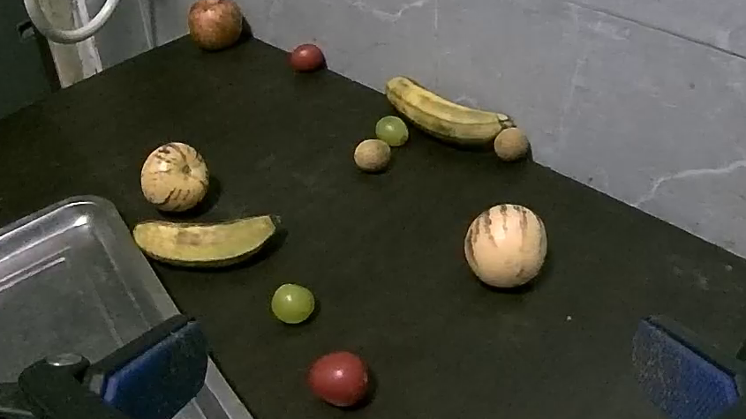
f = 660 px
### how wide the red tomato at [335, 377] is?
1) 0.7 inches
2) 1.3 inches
2) 1.3 inches

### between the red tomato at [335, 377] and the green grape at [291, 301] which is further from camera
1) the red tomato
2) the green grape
2) the green grape

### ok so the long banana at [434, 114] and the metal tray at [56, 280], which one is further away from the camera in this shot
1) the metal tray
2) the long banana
2) the long banana

